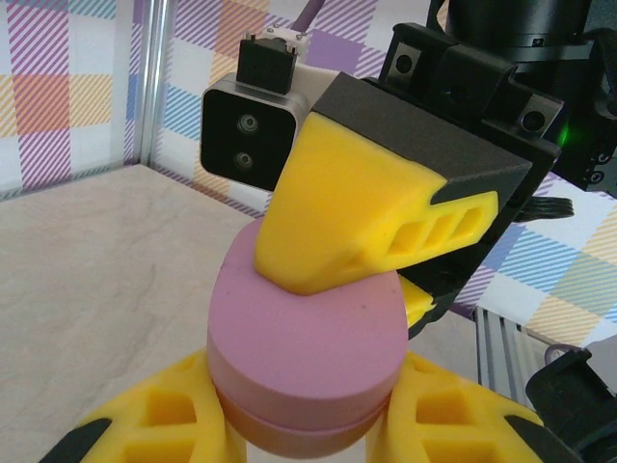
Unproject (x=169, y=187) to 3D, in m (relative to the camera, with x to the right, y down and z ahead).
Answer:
(-0.257, -0.087, 0.725)

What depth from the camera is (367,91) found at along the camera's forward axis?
0.094 metres

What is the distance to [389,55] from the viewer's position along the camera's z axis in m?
0.131

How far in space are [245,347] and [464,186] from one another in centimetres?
5.4

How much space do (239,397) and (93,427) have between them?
2.3 cm

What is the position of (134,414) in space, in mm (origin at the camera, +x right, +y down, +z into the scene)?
(-28, 30, 63)

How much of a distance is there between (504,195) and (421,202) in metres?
0.036

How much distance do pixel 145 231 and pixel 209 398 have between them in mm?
565

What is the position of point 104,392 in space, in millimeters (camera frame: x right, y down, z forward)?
(-184, 147, 347)

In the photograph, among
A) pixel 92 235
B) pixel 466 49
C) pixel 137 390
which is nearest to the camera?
pixel 137 390

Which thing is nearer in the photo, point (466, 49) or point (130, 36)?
point (466, 49)

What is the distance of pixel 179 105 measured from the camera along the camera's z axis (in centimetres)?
76.0

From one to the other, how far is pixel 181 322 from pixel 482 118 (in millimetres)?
410

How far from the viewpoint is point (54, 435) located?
30.4 cm

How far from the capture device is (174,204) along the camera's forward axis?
0.676m

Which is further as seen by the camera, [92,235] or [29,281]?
[92,235]

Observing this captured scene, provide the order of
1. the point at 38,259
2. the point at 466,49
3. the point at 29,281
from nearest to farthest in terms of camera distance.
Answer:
1. the point at 466,49
2. the point at 29,281
3. the point at 38,259

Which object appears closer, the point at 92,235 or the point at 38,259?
the point at 38,259

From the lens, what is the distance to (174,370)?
0.246ft

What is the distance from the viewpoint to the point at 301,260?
7.4cm

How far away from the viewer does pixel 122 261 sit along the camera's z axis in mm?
508

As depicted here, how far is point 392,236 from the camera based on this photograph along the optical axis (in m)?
0.077

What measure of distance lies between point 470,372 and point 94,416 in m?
0.554
